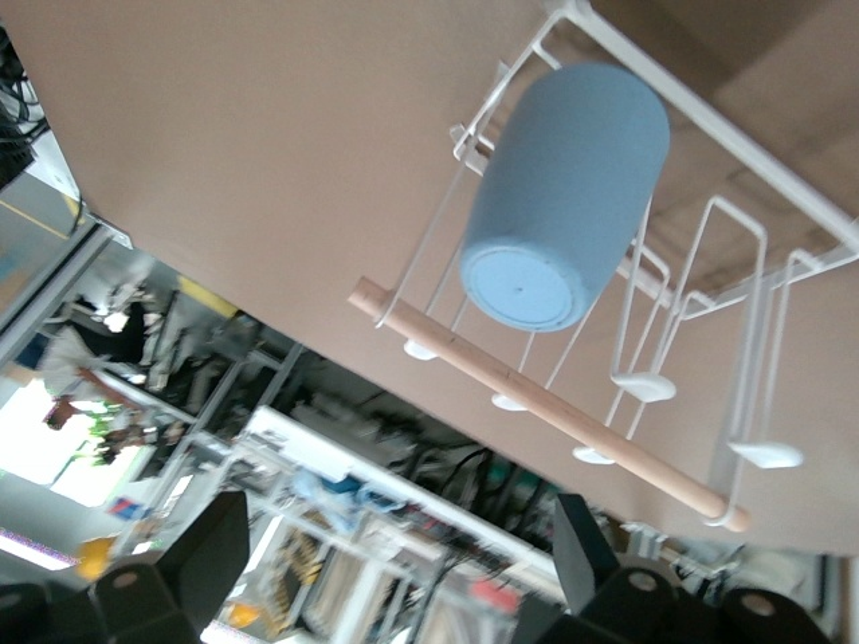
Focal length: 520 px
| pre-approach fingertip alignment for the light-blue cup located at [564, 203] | 2 inches right; 4 inches up. |
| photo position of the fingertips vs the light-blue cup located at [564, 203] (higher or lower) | Lower. |
